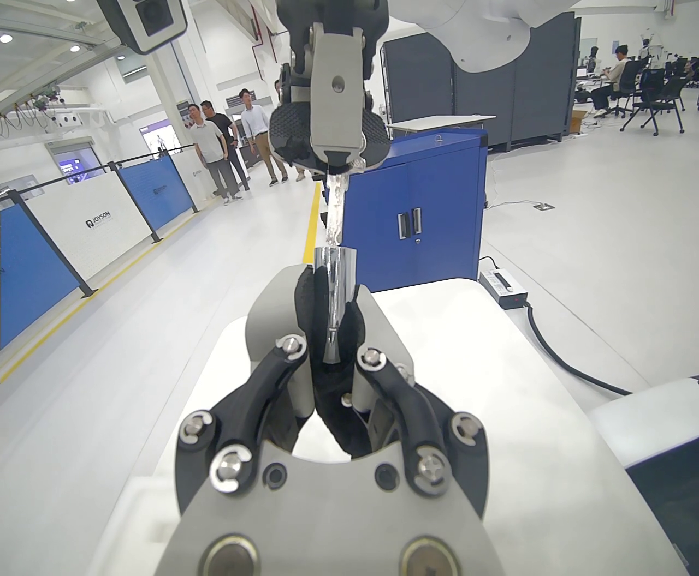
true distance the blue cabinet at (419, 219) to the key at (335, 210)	3.4 ft.
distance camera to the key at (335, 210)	0.4 ft.
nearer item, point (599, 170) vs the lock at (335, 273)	The lock at (335, 273).
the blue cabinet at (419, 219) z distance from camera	3.5 ft.
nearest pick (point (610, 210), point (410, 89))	Point (610, 210).
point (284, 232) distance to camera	9.4 ft.
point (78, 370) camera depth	5.3 ft.
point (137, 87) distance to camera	14.5 ft.
